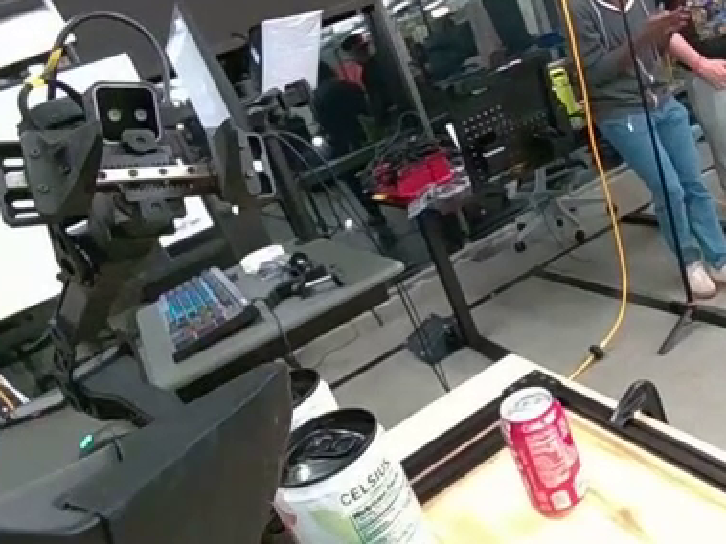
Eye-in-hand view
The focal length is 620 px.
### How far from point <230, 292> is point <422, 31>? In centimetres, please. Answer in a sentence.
distance from point <422, 31> to point <230, 292> is roughly 299.5 centimetres

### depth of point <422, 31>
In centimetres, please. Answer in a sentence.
The z-distance from the camera to point <422, 31> is 379.4 centimetres.

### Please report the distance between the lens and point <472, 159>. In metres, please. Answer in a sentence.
Relative to the camera, point <472, 159> sits at a depth of 2.474 metres.

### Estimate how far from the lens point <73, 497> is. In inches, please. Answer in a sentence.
From where the picture was taken, point <73, 497> is about 2.6 inches away.

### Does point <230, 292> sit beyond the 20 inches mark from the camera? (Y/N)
Y

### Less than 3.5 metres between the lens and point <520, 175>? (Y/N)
Y

